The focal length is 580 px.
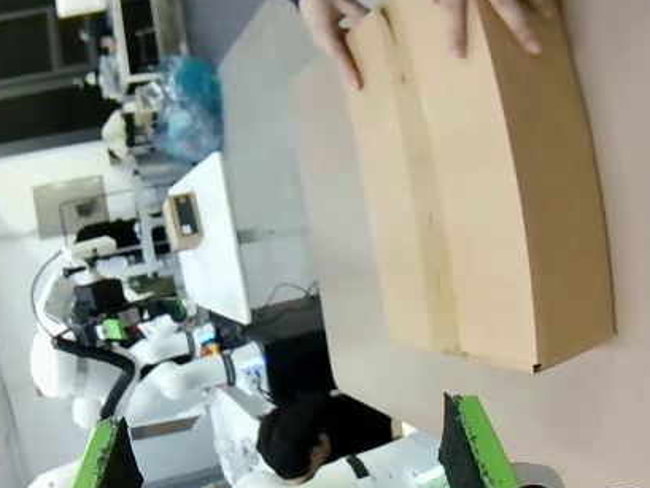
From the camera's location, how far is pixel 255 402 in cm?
212.0

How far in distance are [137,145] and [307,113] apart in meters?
3.866

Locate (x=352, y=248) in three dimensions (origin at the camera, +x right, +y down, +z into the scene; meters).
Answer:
(0.044, 0.007, 0.950)

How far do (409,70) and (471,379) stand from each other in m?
0.380

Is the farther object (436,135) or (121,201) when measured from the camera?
(121,201)

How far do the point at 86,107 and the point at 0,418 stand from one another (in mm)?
2969

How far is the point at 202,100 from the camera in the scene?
141.99 inches

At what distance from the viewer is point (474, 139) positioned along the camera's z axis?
46.7 cm

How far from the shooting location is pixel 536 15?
0.444m

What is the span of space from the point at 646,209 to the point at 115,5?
181.63 inches

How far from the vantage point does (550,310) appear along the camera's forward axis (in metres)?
0.439

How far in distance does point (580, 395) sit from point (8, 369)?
509.7 centimetres

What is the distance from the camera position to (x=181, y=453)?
4.774 m

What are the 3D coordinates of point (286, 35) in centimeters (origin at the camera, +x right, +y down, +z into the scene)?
(-17.7, -106.6, 284.0)

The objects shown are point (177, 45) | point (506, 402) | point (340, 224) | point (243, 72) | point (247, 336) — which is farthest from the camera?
point (177, 45)

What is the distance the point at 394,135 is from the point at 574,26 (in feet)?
0.698

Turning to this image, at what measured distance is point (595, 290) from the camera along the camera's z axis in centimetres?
46.2

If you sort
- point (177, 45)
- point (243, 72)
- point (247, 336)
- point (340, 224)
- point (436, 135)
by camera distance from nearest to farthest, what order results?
1. point (436, 135)
2. point (340, 224)
3. point (247, 336)
4. point (243, 72)
5. point (177, 45)

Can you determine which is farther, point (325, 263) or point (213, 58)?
point (213, 58)

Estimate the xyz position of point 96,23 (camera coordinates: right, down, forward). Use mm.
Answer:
(-1946, -1971, 4560)

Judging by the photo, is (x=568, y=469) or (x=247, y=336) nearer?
(x=568, y=469)

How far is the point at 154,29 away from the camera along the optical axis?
4903 mm

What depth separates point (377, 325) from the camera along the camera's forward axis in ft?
2.991
